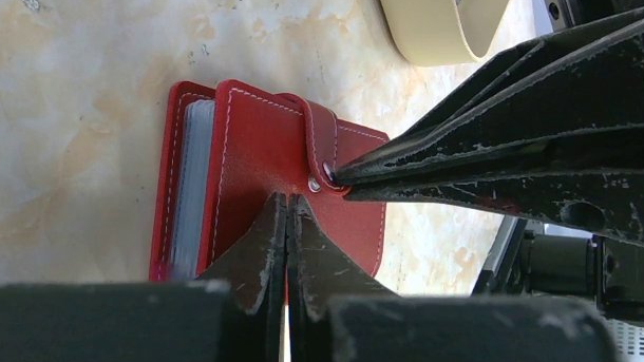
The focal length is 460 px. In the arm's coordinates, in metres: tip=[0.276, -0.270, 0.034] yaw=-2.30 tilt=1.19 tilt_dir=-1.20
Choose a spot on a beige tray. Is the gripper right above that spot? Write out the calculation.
Beige tray: pixel (441, 30)
Going straight down, the gripper lands at: (286, 204)
Offset right in the image ≈ 0.118 m
Offset up in the image ≈ 0.091 m
Image right, in the arm's axes = (cos(yaw), sin(yaw)) = (cos(-2.30), sin(-2.30)) = (-0.666, -0.746)
Image up, in the arm's axes = (-sin(yaw), cos(yaw)) = (0.746, -0.666)
Move = offset right · image right + offset up · image up = 0.118 · (-0.666, -0.746) + 0.091 · (0.746, -0.666) = (-0.011, -0.149) m
New position = tip + move = (0.276, -0.270) + (-0.011, -0.149) = (0.265, -0.419) m
Length of the move = √((-0.011)² + (-0.149)²) = 0.149 m
Lined up (within 0.02 m)? 0.149 ≥ 0.02, so no
